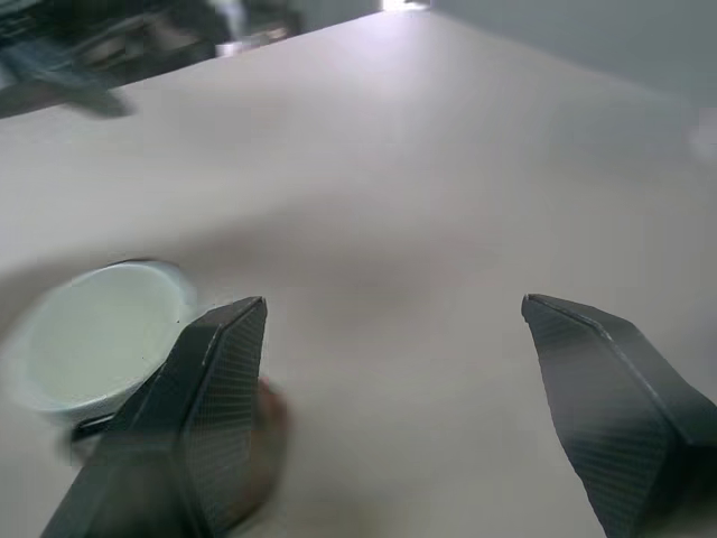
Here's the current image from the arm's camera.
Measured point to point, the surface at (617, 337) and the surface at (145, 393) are 7.5 centimeters apart.
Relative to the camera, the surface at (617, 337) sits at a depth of 7.3 centimeters.
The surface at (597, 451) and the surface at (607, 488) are 0.6 centimeters apart.
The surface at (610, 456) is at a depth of 7.0 centimeters.
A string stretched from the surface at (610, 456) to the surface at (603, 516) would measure 1.1 centimeters.
